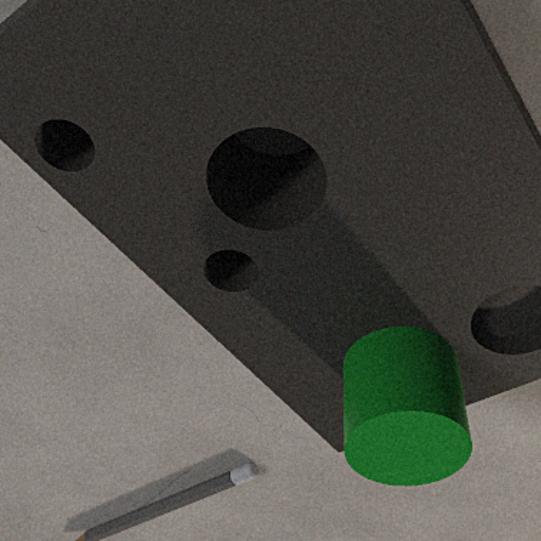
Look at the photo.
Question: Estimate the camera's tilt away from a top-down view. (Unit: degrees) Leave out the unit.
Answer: 40

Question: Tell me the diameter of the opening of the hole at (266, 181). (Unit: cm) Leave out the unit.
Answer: 3.4

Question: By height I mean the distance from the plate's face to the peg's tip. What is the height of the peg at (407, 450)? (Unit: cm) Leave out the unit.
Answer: 3.5

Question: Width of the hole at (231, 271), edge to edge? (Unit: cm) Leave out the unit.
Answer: 1.7

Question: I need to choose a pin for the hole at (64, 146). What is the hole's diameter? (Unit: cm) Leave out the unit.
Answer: 1.6

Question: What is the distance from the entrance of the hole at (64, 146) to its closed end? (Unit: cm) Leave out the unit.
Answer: 1.8

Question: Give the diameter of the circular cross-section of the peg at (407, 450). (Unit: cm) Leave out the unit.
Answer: 3.9

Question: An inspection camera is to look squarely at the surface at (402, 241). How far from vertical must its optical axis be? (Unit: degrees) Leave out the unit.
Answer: 0

